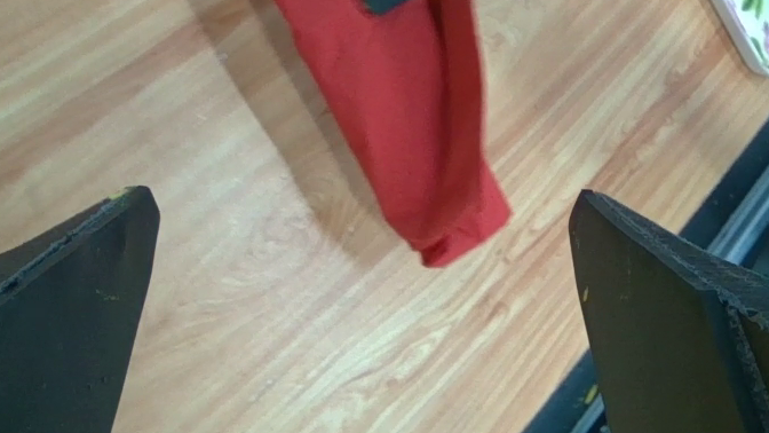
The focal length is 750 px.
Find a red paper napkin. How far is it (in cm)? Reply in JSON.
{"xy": [394, 63], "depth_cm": 31.0}
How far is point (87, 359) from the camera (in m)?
0.114
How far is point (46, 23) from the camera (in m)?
0.320
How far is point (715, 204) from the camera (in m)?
0.494
